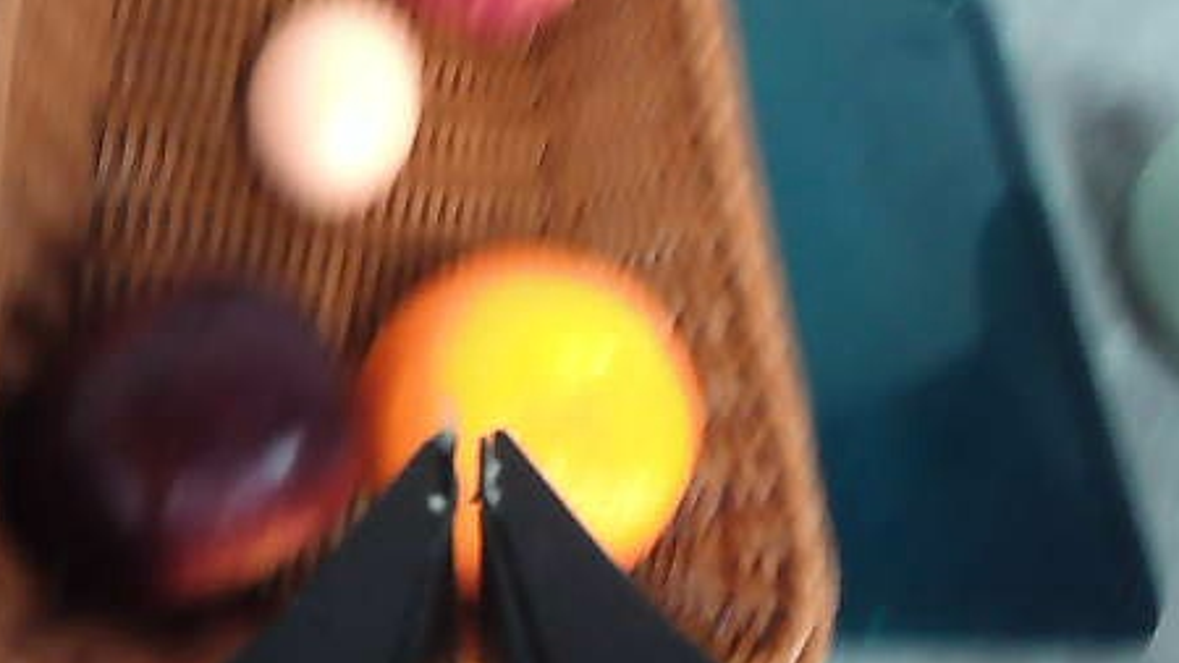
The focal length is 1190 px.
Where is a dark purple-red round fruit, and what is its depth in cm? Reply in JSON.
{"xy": [179, 459], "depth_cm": 21.7}
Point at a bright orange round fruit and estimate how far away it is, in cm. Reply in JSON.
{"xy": [541, 344], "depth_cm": 25.8}
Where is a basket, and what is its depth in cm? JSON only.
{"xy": [87, 174], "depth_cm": 29.1}
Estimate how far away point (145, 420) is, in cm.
21.8
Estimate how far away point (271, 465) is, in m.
0.224
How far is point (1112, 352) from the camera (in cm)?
45.1
